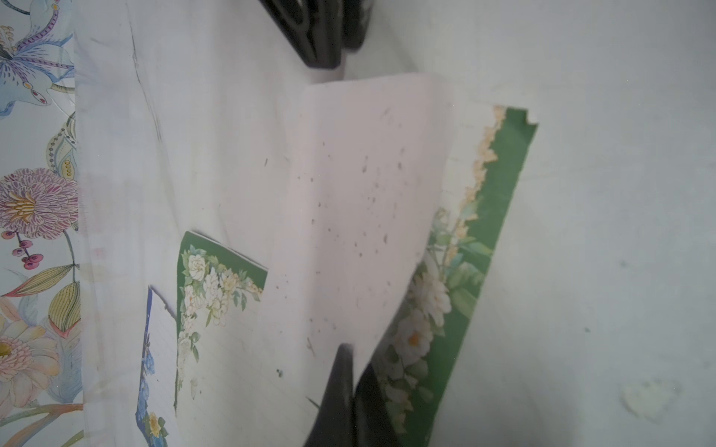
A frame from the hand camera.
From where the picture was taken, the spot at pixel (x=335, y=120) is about 10 centimeters away.
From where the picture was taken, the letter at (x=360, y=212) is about 9 centimeters away.
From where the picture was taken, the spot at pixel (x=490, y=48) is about 7 centimeters away.
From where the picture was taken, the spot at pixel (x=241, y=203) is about 14 centimeters away.
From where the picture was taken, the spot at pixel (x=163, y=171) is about 19 centimeters away.
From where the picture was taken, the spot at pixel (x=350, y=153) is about 9 centimeters away.
